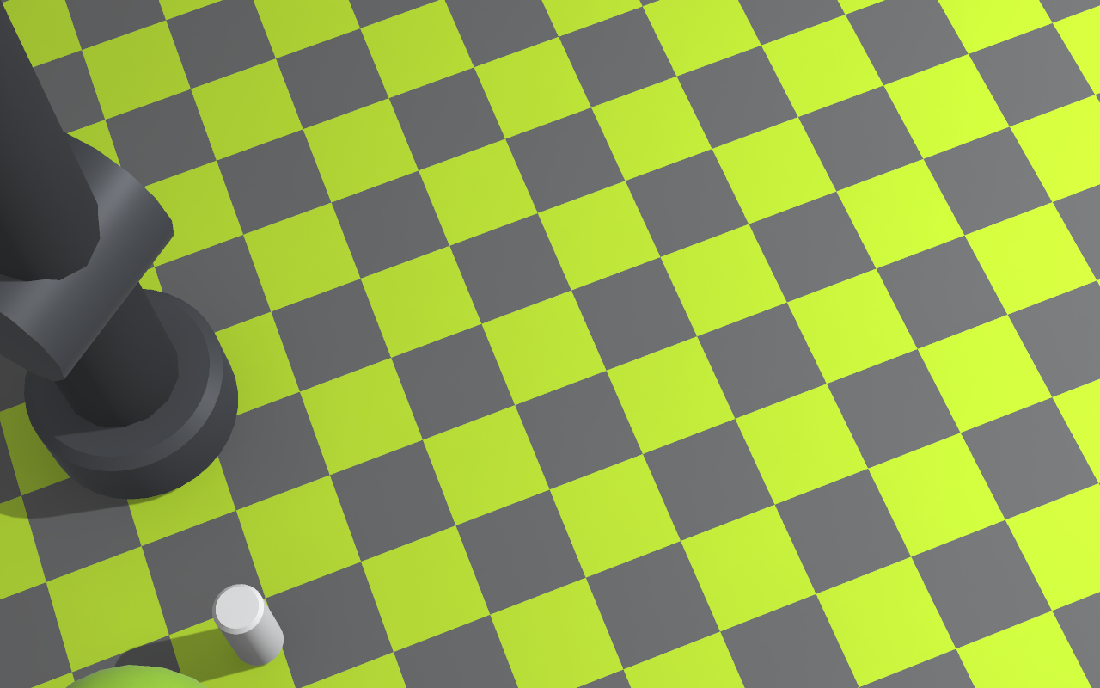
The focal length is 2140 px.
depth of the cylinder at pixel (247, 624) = 29 inches
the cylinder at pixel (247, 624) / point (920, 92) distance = 13 inches
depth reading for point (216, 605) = 29 inches
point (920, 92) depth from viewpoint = 33 inches
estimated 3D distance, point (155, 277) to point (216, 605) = 6 inches
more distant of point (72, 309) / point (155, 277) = point (155, 277)
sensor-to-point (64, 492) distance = 31 inches
